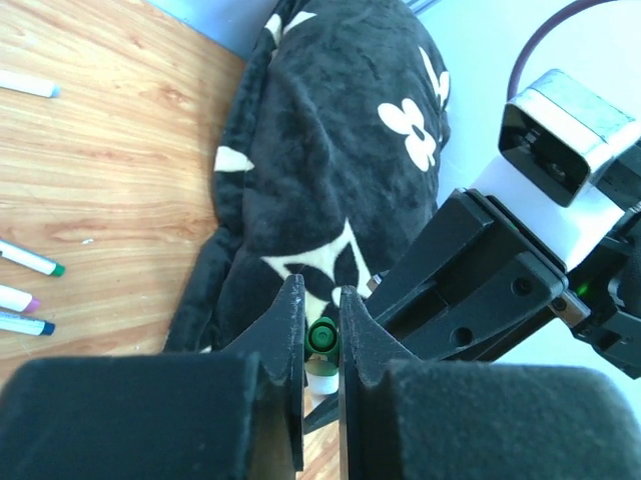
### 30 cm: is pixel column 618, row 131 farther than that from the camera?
no

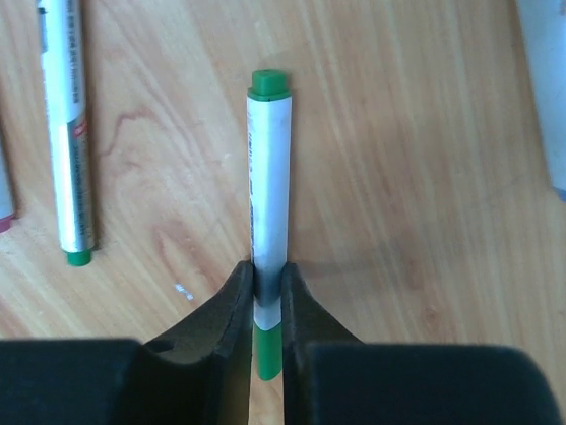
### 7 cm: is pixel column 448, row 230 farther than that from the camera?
yes

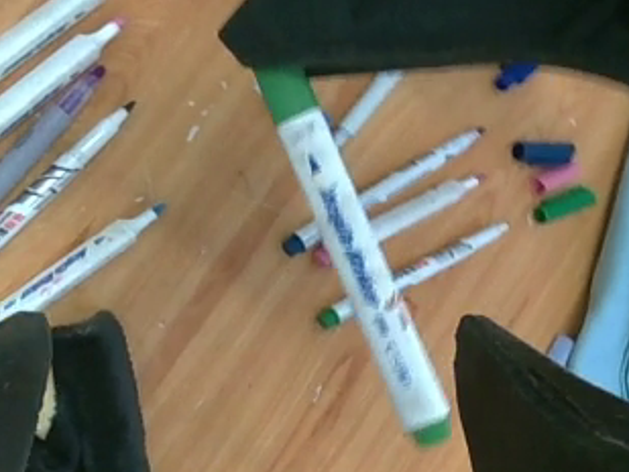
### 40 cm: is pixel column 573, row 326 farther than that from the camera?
yes

